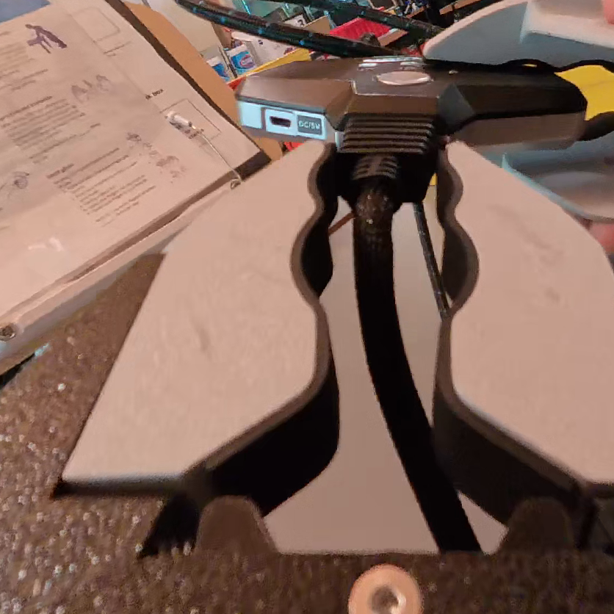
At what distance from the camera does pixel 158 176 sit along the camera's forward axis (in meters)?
0.487

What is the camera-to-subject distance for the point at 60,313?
427mm

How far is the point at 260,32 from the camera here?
19.3cm

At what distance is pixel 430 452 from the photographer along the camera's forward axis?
0.114 metres

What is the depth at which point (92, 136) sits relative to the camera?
485 mm

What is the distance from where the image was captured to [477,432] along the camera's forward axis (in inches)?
2.76

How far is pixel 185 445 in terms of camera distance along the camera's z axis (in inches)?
2.84

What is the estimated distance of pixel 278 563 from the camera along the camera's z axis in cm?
5.7

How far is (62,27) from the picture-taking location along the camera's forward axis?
1.671 feet
